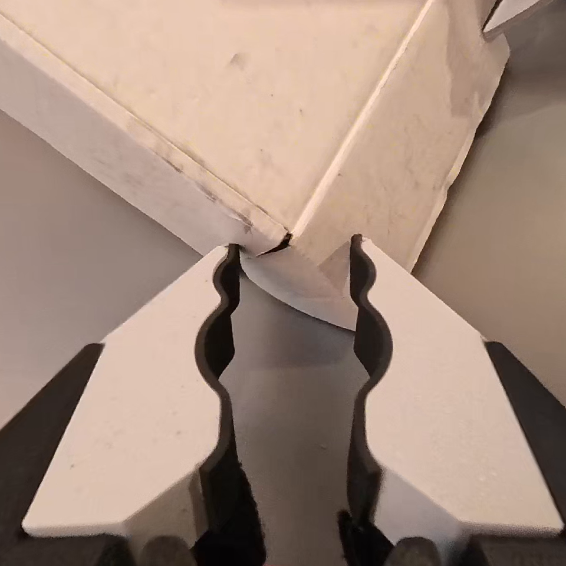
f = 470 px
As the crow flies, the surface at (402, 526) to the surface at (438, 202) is 146 millimetres.
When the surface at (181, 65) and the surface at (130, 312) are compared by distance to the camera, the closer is the surface at (181, 65).
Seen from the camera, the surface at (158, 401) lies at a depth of 80 millimetres.
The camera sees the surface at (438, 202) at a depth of 189 millimetres.
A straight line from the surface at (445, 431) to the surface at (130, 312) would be 133 millimetres long.
